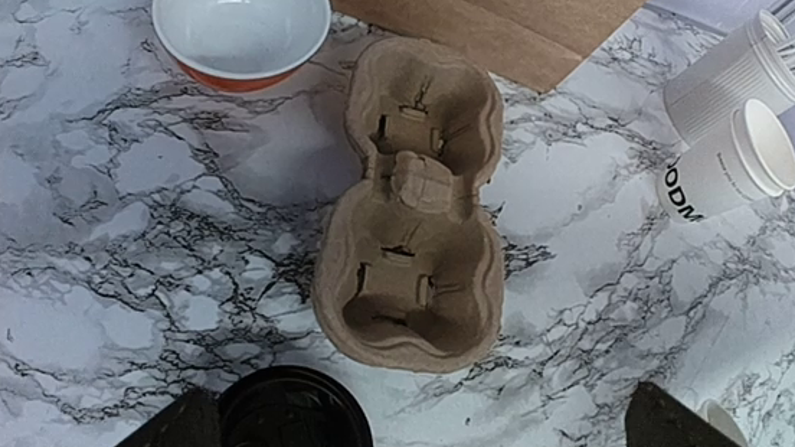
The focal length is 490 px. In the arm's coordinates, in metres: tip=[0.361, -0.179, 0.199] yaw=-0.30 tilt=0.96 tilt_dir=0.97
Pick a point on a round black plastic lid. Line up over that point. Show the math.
Round black plastic lid: pixel (291, 439)
Spot straight below the gripper: (301, 402)
Offset right in the picture: about -0.004 m
Offset up in the picture: about -0.022 m
Picture right, in the arm's axes = (cos(yaw), sin(yaw)) = (cos(-0.30), sin(-0.30)) = (0.955, -0.296)
Picture up, in the arm's axes = (-sin(yaw), cos(yaw)) = (0.296, 0.955)
Move = offset right * picture right + offset up * picture up = -0.004 * (0.955, -0.296) + (-0.022) * (0.296, 0.955) = (-0.010, -0.020) m
Goal = tip + move = (0.361, -0.179) + (-0.010, -0.020) = (0.351, -0.199) m
Length of the move = sqrt((-0.010)^2 + (-0.020)^2) = 0.022 m
Lined up before the move (within 0.02 m)? 0.022 >= 0.02, so no
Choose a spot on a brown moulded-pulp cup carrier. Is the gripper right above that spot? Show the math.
Brown moulded-pulp cup carrier: pixel (411, 229)
Spot straight below the gripper: (301, 402)
Offset right in the picture: about 0.059 m
Offset up in the picture: about 0.102 m
Picture right, in the arm's axes = (cos(yaw), sin(yaw)) = (cos(-0.30), sin(-0.30)) = (0.955, -0.296)
Picture up, in the arm's axes = (-sin(yaw), cos(yaw)) = (0.296, 0.955)
Move = offset right * picture right + offset up * picture up = 0.059 * (0.955, -0.296) + 0.102 * (0.296, 0.955) = (0.087, 0.080) m
Goal = tip + move = (0.361, -0.179) + (0.087, 0.080) = (0.448, -0.099) m
Length of the move = sqrt(0.087^2 + 0.080^2) = 0.118 m
Lined up (within 0.02 m)? 0.118 >= 0.02, so no
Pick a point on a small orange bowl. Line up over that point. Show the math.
Small orange bowl: pixel (239, 16)
Spot straight below the gripper: (301, 402)
Offset right in the picture: about -0.068 m
Offset up in the picture: about 0.246 m
Picture right, in the arm's axes = (cos(yaw), sin(yaw)) = (cos(-0.30), sin(-0.30)) = (0.955, -0.296)
Picture up, in the arm's axes = (-sin(yaw), cos(yaw)) = (0.296, 0.955)
Move = offset right * picture right + offset up * picture up = -0.068 * (0.955, -0.296) + 0.246 * (0.296, 0.955) = (0.008, 0.255) m
Goal = tip + move = (0.361, -0.179) + (0.008, 0.255) = (0.369, 0.076) m
Length of the move = sqrt(0.008^2 + 0.255^2) = 0.255 m
Lined up before the move (within 0.02 m)? 0.255 >= 0.02, so no
